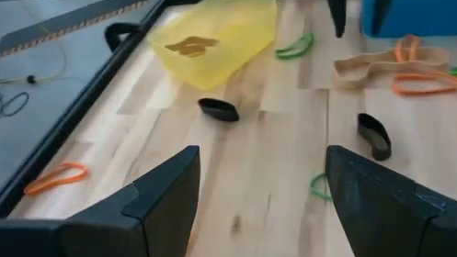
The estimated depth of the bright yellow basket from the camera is 53.4 cm.
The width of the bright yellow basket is 20.1 cm.
